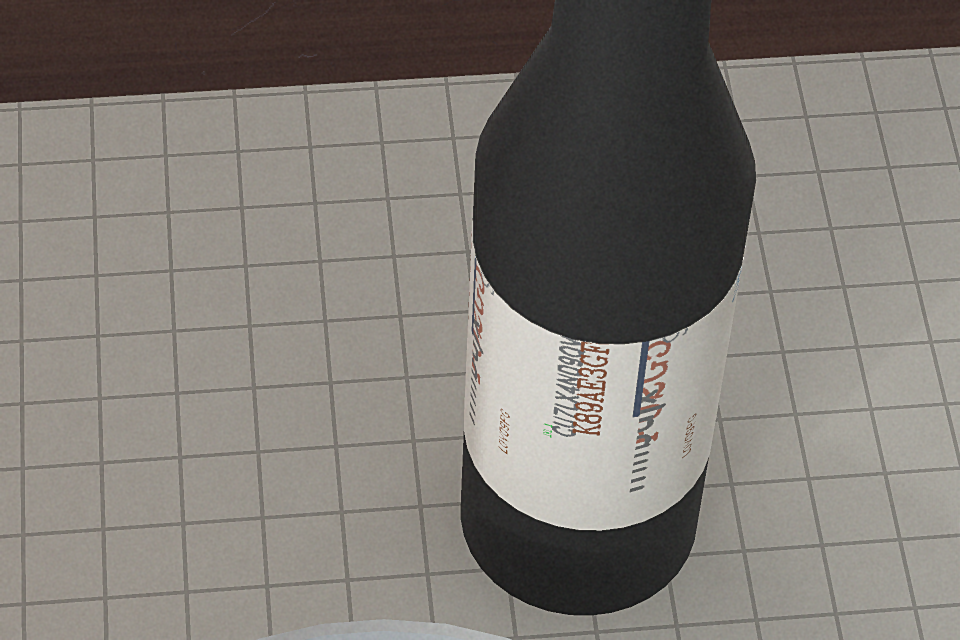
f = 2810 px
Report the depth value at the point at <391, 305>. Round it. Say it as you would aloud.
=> seventy-five centimetres
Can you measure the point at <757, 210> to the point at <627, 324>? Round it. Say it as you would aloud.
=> eighteen centimetres
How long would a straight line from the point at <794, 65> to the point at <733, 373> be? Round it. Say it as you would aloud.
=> eleven centimetres
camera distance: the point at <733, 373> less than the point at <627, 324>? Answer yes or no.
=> no
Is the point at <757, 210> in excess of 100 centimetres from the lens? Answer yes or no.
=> no
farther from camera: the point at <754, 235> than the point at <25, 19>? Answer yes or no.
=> no
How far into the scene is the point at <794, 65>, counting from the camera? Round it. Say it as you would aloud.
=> eighty centimetres
